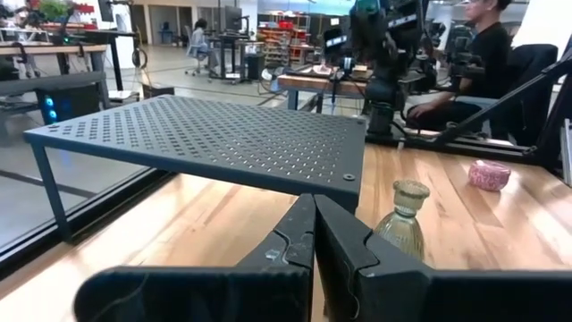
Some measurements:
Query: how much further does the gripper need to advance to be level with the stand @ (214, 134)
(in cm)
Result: 19.8 centimeters more.
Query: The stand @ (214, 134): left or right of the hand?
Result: Looks like left.
